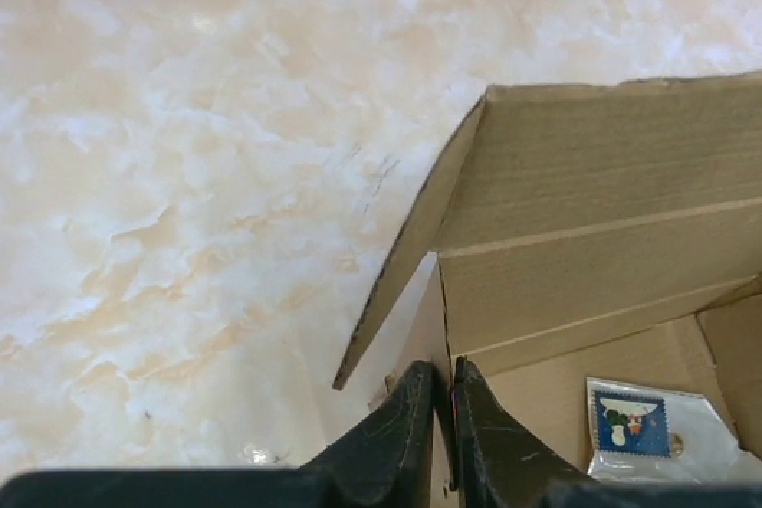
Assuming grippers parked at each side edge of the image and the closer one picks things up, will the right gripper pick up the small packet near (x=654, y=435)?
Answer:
yes
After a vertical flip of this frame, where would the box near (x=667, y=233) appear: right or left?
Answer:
right
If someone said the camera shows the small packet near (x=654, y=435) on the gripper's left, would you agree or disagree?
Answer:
disagree
